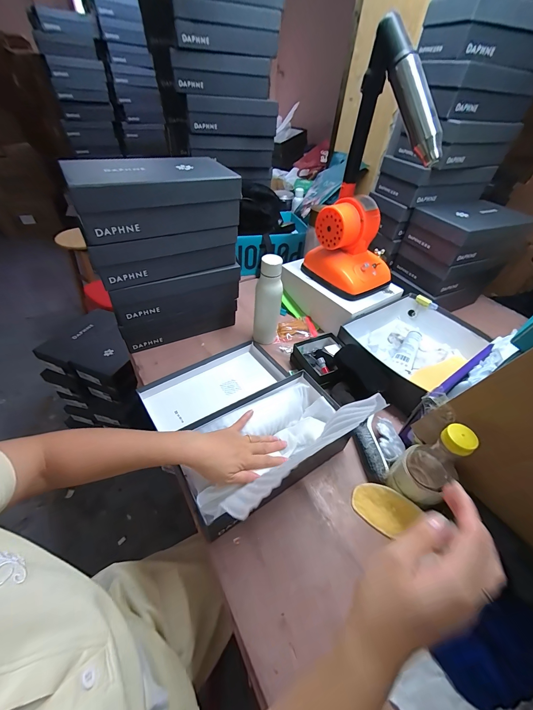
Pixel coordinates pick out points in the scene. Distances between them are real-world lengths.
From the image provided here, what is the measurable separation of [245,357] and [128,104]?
79.75 inches

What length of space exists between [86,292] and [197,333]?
0.778 meters

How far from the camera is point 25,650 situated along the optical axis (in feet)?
0.648

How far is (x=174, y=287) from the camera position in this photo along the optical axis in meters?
0.634

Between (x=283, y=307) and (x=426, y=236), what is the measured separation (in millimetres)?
454

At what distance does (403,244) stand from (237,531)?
898 mm

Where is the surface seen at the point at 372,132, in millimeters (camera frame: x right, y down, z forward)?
(365, -768, 954)

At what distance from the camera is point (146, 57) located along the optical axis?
5.100ft

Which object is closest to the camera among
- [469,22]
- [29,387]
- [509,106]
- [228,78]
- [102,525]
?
[469,22]

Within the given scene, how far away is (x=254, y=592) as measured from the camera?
39.5cm

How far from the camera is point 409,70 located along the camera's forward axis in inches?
20.70

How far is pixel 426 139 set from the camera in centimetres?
54.0

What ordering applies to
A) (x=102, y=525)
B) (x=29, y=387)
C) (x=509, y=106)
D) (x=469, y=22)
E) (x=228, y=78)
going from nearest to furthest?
(x=469, y=22), (x=509, y=106), (x=228, y=78), (x=102, y=525), (x=29, y=387)

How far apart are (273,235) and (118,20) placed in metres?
1.665

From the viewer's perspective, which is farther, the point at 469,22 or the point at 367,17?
the point at 367,17

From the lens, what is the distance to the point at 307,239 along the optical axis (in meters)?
1.006

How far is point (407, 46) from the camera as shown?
518mm

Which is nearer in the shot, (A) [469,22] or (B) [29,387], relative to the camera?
(A) [469,22]

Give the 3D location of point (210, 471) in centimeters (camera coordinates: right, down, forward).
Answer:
(-7.9, 16.5, 38.9)

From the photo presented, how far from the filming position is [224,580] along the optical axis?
1.326 ft

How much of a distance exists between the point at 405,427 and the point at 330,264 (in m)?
0.464

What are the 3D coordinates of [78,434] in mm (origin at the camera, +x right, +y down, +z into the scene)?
(-255, 108, 376)

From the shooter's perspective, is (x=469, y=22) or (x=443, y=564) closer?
(x=443, y=564)
